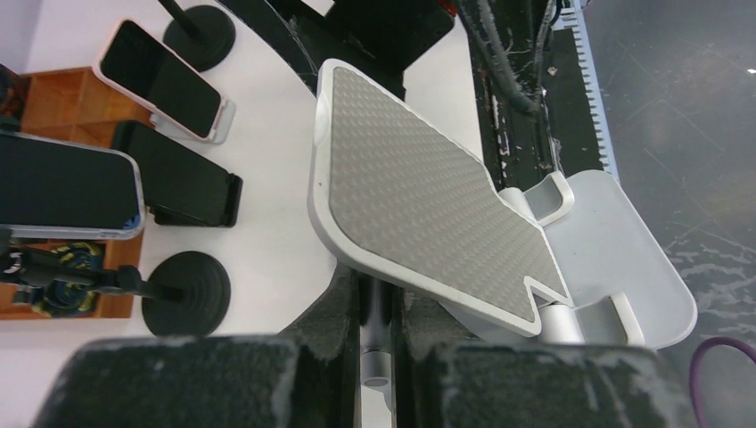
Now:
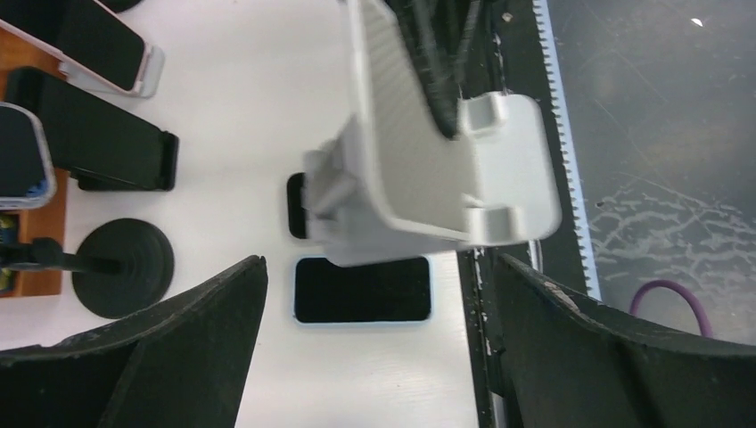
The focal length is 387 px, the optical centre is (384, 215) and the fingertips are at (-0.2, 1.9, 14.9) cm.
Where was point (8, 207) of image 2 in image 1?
[108, 237]
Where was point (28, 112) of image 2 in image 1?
[130, 158]
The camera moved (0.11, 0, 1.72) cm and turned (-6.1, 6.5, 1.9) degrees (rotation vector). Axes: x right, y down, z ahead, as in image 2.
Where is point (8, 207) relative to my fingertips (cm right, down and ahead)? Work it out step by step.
Same point in image 1: (108, 237)
Lens distortion: small
Corrected for the turn = (108, 237) rotated by (6.1, -6.5, -1.9) degrees = (36, 207)
Shift in x = 36 - 8 = 28 px
Pixels from centre = 36 - 384 = -348 px
Depth = (focal length * move right - pixels from centre * move ahead) / shift = (387 * 0.11 - (-348) * 1.72) / 28 = (42.57 - (-598.56)) / 28 = 641.13 / 28 = 22.9 cm
Right of the camera ~ -22.5 cm
Down from the camera ~ -0.5 cm
From the fingertips = (right, down, depth) - fingertips = (-22.5, -0.5, 22.9) - (-0.2, 1.9, 14.9) = (-22.3, -2.4, 8.0) cm
Would closing now pinch that exact spot? no
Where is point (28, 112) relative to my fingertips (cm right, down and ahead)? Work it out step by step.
Same point in image 1: (130, 158)
Lens distortion: small
Corrected for the turn = (130, 158) rotated by (6.1, -6.5, -1.9) degrees = (52, 118)
Shift in x = 52 - 28 = 24 px
Pixels from centre = 52 - 384 = -332 px
Depth = (focal length * move right - pixels from centre * move ahead) / shift = (387 * 0.11 - (-332) * 1.72) / 24 = (42.57 - (-571.04)) / 24 = 613.61 / 24 = 25.6 cm
Right of the camera ~ -23.8 cm
Down from the camera ~ -6.9 cm
From the fingertips = (right, down, depth) - fingertips = (-23.8, -6.9, 25.6) - (-0.2, 1.9, 14.9) = (-23.6, -8.8, 10.7) cm
Would closing now pinch that exact spot? no
